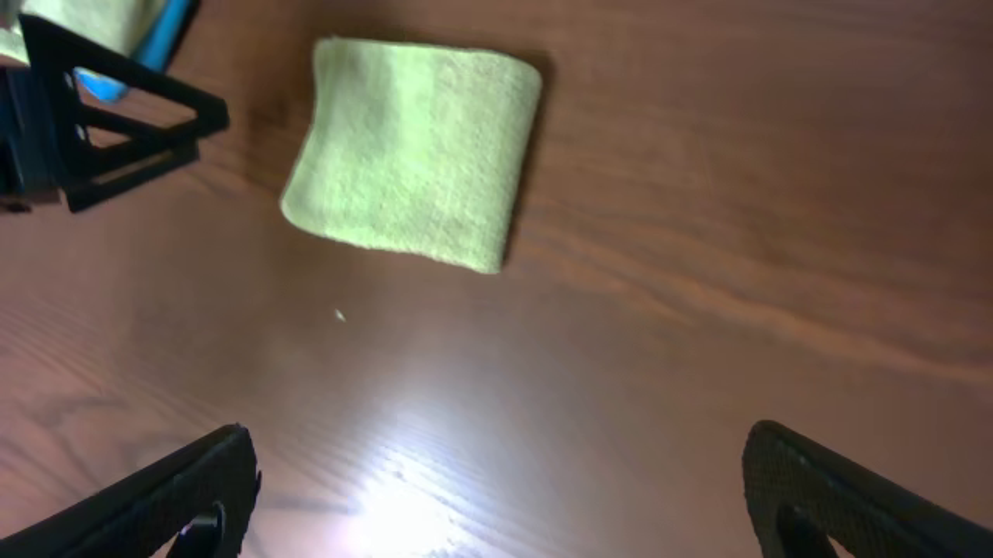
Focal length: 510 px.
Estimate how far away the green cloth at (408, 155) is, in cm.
31.6
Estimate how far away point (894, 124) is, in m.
0.285
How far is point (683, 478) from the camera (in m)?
0.293
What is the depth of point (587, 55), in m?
0.335
